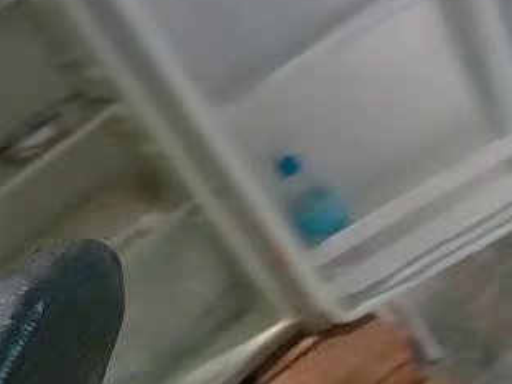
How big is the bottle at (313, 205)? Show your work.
True size: about 11.7 cm
Opposite edges: (284, 157), (332, 235)
Size in pixels = sqrt((332 - 284)^2 + (235 - 157)^2) = 92 px
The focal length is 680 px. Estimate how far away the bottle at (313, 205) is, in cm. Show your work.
Depth = focal length * true size / size in pixels = 680 * 11.7 / 92 = 86.5 cm
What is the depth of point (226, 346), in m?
1.072
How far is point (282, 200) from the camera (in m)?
0.868
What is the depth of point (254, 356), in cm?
102.8
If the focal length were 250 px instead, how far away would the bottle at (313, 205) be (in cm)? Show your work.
Depth = focal length * true size / size in pixels = 250 * 11.7 / 92 = 31.8 cm
